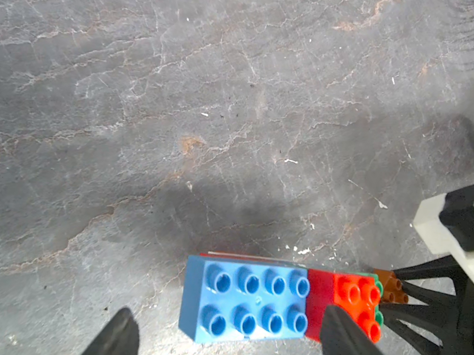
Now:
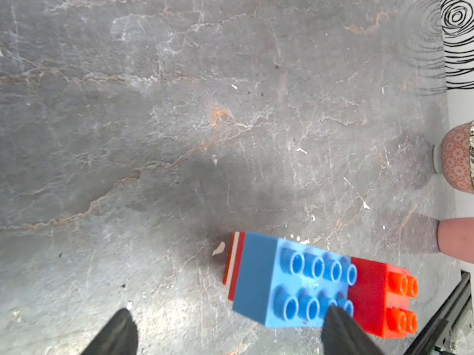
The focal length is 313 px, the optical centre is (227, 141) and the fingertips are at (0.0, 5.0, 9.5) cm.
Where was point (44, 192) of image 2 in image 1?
[27, 237]
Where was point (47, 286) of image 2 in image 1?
[36, 314]
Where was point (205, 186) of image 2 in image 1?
[181, 211]
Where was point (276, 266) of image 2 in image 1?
[203, 288]
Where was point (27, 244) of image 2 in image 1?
[16, 281]
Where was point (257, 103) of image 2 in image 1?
[232, 124]
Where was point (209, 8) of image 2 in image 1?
[171, 48]
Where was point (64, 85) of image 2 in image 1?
[37, 146]
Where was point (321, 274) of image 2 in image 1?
[258, 290]
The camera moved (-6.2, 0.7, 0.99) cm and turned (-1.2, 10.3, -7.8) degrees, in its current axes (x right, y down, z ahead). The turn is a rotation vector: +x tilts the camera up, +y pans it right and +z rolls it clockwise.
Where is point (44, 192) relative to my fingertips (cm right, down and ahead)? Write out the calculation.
In image 1: (27, 237)
Lens distortion: small
With the camera's turn undone = (27, 237) rotated by (1.2, -10.3, 7.8) degrees = (-75, 208)
Parallax in x = -75 - 44 = -119 px
Pixels from centre = -75 - 227 = -302 px
Depth = (focal length * move right - pixels from centre * move ahead) / parallax = (313 * (-6.2) - (-302) * 0.99) / (-119) = (-1940.6 - (-298.98)) / (-119) = -1641.62 / (-119) = 13.8 cm
Right of the camera ~ -8.1 cm
Down from the camera ~ 2.1 cm
From the fingertips = (right, down, depth) - fingertips = (-8.1, 2.1, 13.8) - (0.0, 5.0, 9.5) = (-8.1, -2.9, 4.3) cm
Between the fingers? no
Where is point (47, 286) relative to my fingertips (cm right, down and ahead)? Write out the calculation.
In image 1: (36, 314)
Lens distortion: small
With the camera's turn undone = (36, 314) rotated by (1.2, -10.3, 7.8) degrees = (-75, 295)
Parallax in x = -75 - 47 = -122 px
Pixels from centre = -75 - 227 = -302 px
Depth = (focal length * move right - pixels from centre * move ahead) / parallax = (313 * (-6.2) - (-302) * 0.99) / (-122) = (-1940.6 - (-298.98)) / (-122) = -1641.62 / (-122) = 13.5 cm
Right of the camera ~ -7.8 cm
Down from the camera ~ 5.8 cm
From the fingertips = (right, down, depth) - fingertips = (-7.8, 5.8, 13.5) - (0.0, 5.0, 9.5) = (-7.8, 0.8, 4.0) cm
Between the fingers? no
